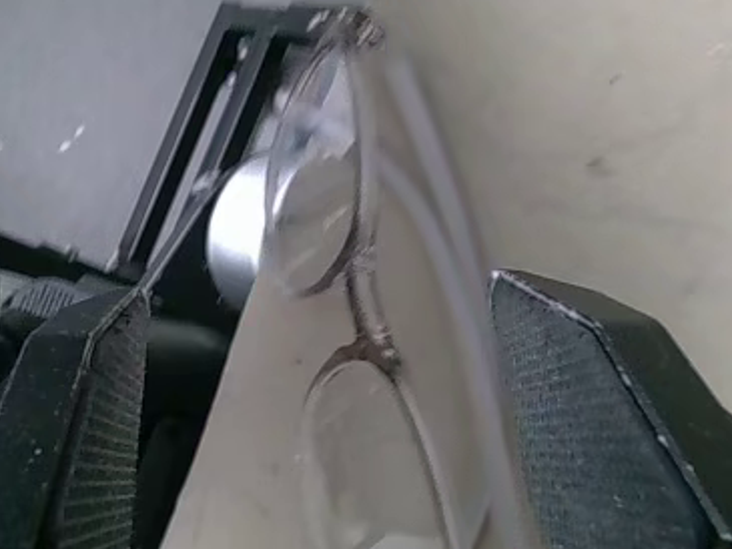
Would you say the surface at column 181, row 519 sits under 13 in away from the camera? Yes.
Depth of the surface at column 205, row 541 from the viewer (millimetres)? 160 mm.
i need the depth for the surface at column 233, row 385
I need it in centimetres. 16.7 cm.
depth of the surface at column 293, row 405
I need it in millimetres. 160 mm.
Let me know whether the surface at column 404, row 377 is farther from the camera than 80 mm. Yes.
